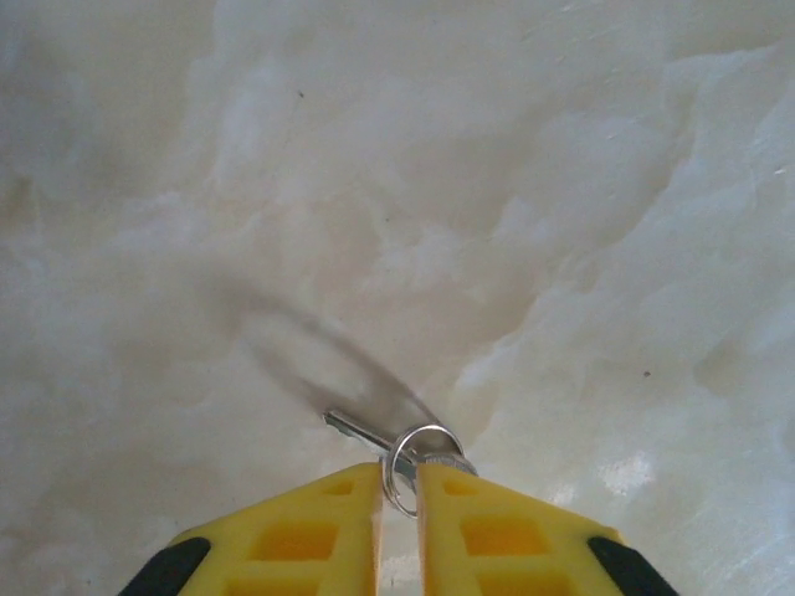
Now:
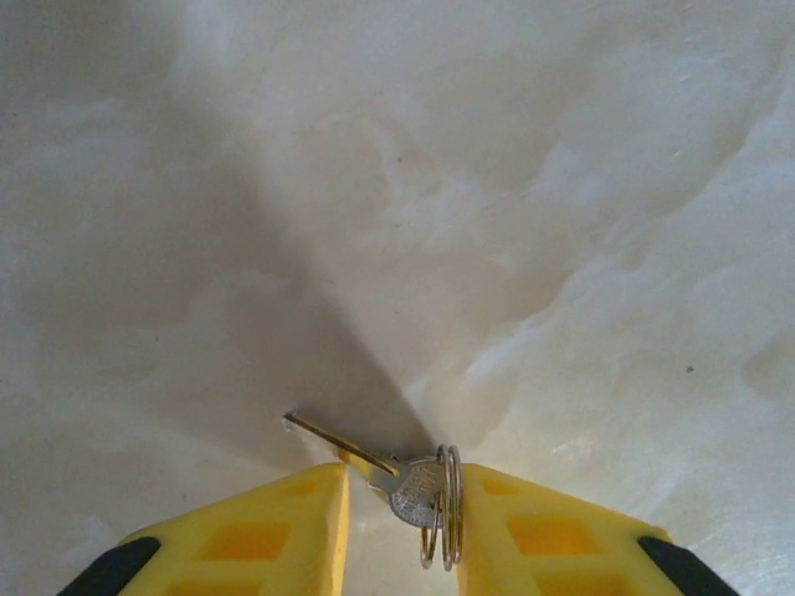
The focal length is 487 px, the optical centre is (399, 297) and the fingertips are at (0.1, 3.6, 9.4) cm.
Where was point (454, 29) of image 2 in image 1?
[423, 116]
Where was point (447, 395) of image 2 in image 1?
[442, 403]
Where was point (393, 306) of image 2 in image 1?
[391, 334]
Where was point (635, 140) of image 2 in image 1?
[576, 188]
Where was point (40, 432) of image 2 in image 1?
[120, 450]
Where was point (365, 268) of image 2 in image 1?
[367, 306]
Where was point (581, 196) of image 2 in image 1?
[536, 236]
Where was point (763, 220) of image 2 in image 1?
[693, 245]
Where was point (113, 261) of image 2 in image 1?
[172, 312]
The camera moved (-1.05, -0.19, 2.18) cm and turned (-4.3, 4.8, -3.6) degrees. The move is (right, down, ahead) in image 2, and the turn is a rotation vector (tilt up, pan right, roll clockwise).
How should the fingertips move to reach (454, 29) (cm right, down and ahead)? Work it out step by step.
In image 1: (423, 116)
Lens distortion: small
Without the rotation = (423, 116) rotated by (4.3, -4.8, 3.6) degrees = (395, 74)
Disparity in x = 395 − 454 = -59 px
Pixels from centre = 395 − 399 = -4 px
Depth = (focal length × move right − pixels from centre × move ahead) ÷ disparity = (487 × (-1.05) − (-4) × 2.18) ÷ (-59) = (-511.35 − (-8.72)) ÷ (-59) = -502.63 ÷ (-59) = 8.5 cm
Right of the camera = (x − centre x) × depth ÷ focal length = (454 − 399) × 8.5 ÷ 487 = 1.0 cm
Down from the camera = (y − centre y) × depth ÷ focal length = (29 − 297) × 8.5 ÷ 487 = -4.7 cm
From the fingertips = (right, down, depth) − fingertips = (1.0, -4.7, 8.5) − (0.1, 3.6, 9.4) = (0.9, -8.3, -0.9) cm
Would the fingertips close on that exact spot? no
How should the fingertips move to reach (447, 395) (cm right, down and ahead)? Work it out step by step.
In image 1: (442, 403)
Lens distortion: small
Without the rotation = (442, 403) rotated by (4.3, -4.8, 3.6) degrees = (395, 366)
Disparity in x = 395 − 447 = -52 px
Pixels from centre = 395 − 399 = -4 px
Depth = (focal length × move right − pixels from centre × move ahead) ÷ disparity = (487 × (-1.05) − (-4) × 2.18) ÷ (-52) = (-511.35 − (-8.72)) ÷ (-52) = -502.63 ÷ (-52) = 9.7 cm
Right of the camera = (x − centre x) × depth ÷ focal length = (447 − 399) × 9.7 ÷ 487 = 1.0 cm
Down from the camera = (y − centre y) × depth ÷ focal length = (395 − 297) × 9.7 ÷ 487 = 2.0 cm
From the fingertips = (right, down, depth) − fingertips = (1.0, 2.0, 9.7) − (0.1, 3.6, 9.4) = (0.9, -1.6, 0.3) cm
Would the fingertips close on that exact spot? maybe
